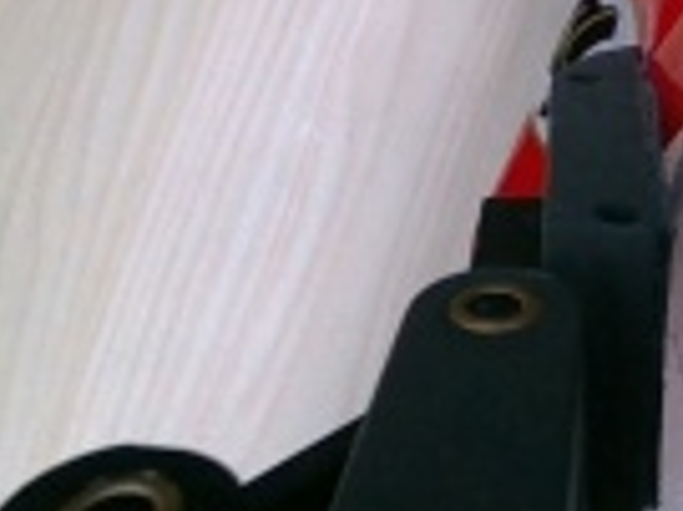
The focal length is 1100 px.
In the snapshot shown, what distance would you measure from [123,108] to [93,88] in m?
0.015

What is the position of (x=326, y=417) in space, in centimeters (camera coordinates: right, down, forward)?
(-0.3, 5.4, 39.2)

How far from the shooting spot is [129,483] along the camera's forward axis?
0.226ft

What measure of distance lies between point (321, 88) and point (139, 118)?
0.068 meters

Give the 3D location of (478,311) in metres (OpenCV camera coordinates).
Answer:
(0.010, 0.004, 0.079)

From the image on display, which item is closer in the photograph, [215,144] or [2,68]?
[215,144]

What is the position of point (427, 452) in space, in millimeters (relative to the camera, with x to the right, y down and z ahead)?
(5, 11, 65)

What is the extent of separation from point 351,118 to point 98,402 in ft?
0.426

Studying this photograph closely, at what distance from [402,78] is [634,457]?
1.077 ft

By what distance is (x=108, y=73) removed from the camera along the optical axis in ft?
1.433

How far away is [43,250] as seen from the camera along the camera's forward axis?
0.432m

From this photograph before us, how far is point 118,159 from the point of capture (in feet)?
1.411

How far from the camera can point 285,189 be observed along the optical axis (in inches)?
16.12

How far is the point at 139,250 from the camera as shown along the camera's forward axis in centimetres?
42.2

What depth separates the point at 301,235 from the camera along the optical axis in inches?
15.95

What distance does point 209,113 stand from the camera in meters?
0.423

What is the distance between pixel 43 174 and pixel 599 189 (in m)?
0.373

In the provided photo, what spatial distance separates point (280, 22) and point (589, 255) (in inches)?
13.85

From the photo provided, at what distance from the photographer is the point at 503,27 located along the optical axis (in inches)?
15.58
